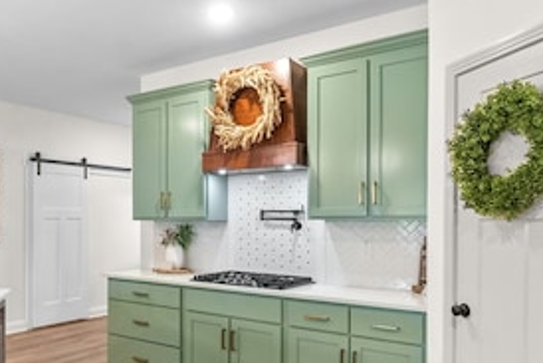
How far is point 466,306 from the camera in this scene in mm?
2576

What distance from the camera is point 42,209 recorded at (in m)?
5.57

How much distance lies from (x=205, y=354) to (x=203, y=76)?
227 cm

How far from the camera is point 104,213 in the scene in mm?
6509

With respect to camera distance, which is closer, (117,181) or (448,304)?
(448,304)

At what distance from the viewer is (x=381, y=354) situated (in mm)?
2986

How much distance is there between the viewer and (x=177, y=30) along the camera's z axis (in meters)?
3.58

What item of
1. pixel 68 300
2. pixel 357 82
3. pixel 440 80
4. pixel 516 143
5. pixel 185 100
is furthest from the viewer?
pixel 68 300

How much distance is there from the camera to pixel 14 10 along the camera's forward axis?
2.98m

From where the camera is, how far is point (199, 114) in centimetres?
400

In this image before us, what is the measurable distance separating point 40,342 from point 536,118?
4.77 meters

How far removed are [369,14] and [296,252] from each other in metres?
1.70

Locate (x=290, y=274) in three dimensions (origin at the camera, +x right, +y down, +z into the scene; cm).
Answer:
(9, 70, 387)

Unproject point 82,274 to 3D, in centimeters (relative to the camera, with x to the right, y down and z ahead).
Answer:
(-246, 121, 609)

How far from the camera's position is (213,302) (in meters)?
3.53

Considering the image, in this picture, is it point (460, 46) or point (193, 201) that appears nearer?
point (460, 46)

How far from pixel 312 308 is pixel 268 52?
1.99m

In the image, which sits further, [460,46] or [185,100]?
[185,100]

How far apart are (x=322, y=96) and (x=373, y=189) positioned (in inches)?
27.7

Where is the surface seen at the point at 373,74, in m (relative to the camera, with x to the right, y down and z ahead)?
(0.56, -0.65, 3.35)

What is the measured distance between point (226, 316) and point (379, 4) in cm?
224

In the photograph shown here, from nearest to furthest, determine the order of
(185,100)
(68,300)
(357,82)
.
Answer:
1. (357,82)
2. (185,100)
3. (68,300)

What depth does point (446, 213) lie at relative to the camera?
2.71 m
